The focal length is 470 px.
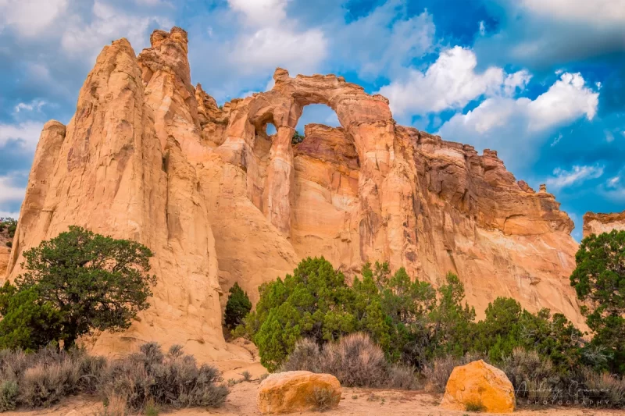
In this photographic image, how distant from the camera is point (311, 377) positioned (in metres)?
9.58

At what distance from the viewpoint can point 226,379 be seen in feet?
50.6

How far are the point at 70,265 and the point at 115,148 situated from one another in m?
8.98

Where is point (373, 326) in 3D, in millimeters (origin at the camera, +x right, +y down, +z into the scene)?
(1902, 3731, 14906)

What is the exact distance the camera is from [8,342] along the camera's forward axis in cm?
1309

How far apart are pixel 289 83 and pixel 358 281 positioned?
3140cm

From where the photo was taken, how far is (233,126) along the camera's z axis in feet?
137

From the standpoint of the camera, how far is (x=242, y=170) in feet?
124

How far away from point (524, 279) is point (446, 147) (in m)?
16.5

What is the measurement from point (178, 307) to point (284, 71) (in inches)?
1205

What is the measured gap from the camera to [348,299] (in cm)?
1589

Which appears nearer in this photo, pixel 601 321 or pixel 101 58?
pixel 601 321

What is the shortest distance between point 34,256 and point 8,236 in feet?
92.2

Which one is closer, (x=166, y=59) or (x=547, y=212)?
(x=166, y=59)

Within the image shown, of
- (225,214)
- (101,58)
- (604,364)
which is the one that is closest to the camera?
(604,364)

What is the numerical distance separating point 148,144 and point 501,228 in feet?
132

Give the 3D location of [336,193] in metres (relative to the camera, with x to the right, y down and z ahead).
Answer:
(2.29, -1.35, 45.69)

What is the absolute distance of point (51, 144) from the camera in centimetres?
2798

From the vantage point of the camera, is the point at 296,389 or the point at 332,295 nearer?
the point at 296,389

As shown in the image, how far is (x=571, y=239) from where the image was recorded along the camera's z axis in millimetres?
52188

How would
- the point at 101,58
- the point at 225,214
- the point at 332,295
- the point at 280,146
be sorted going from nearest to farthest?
the point at 332,295 → the point at 101,58 → the point at 225,214 → the point at 280,146

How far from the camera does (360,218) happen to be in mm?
40531

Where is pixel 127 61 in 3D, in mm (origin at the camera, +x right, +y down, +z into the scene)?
(-10534, -8374, 27047)
